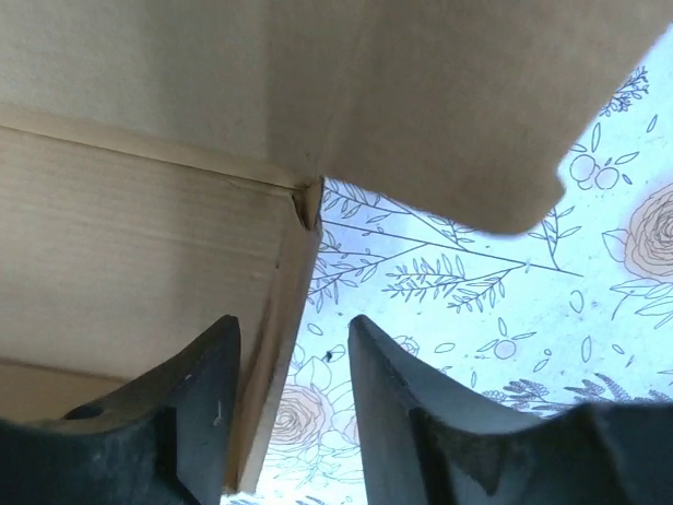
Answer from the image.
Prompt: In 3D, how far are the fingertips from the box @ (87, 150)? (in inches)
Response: Something like 3.5 inches.

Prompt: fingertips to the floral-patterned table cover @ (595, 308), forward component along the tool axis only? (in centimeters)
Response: The floral-patterned table cover @ (595, 308) is 2.7 centimeters ahead.

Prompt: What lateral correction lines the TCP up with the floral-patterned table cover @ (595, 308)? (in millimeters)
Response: Roughly 122 millimeters right.

